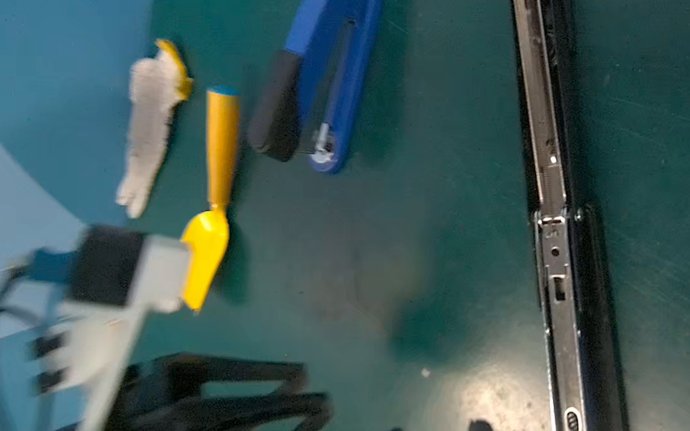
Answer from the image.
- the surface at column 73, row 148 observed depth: 623 millimetres
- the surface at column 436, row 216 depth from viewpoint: 265 millimetres
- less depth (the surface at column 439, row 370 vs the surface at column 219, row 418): the surface at column 219, row 418
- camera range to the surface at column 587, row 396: 180 millimetres
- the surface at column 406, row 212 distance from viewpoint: 284 millimetres
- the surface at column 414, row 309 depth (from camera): 279 millimetres
